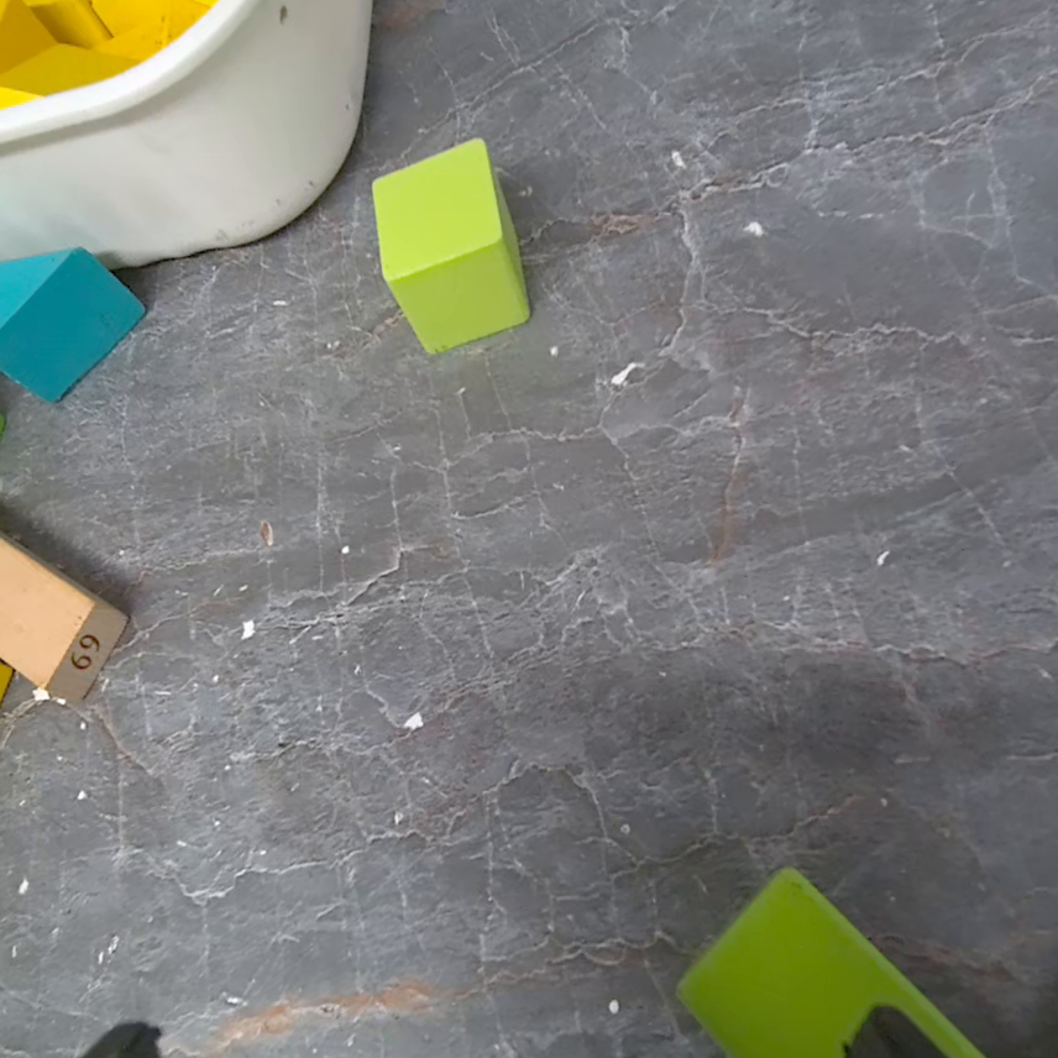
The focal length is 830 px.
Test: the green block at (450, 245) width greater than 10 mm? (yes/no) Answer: yes
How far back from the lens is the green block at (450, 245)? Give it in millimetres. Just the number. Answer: 195
